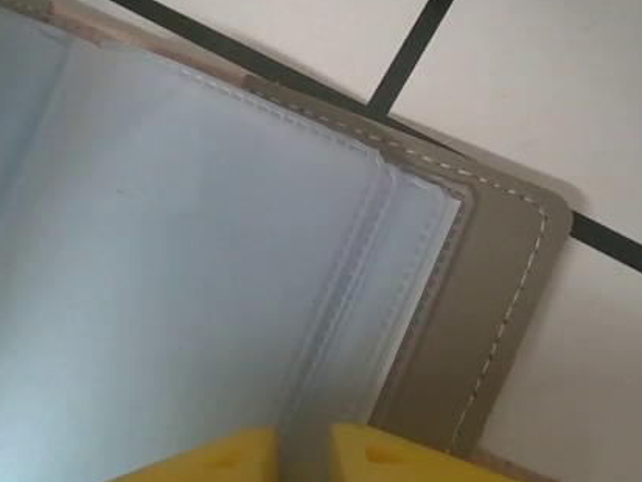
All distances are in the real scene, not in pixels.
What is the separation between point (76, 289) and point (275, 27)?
0.058 meters

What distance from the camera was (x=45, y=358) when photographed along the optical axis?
0.323 feet

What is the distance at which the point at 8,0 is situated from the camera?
118 mm

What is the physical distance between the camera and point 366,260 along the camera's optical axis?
0.097 m

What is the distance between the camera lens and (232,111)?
0.100m

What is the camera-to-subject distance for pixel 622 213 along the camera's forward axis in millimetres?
98

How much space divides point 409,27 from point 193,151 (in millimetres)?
44

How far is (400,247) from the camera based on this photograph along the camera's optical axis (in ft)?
0.325

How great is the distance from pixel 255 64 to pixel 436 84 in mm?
33

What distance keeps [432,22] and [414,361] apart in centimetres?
5.8

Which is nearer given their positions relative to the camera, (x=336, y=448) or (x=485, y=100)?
(x=336, y=448)

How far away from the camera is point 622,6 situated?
10.2 cm

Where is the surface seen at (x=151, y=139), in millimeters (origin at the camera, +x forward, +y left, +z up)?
(101, 28, 17)

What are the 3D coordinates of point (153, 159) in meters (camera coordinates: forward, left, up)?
(0.100, 0.028, 0.014)

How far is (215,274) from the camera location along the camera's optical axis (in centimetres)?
9.7

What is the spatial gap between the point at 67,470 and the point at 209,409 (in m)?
0.025

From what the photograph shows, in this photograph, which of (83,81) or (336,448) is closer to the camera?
(336,448)

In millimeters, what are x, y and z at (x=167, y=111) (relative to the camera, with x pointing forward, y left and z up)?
(101, 26, 22)

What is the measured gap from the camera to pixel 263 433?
0.087 m

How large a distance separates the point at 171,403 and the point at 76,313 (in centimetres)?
2.2
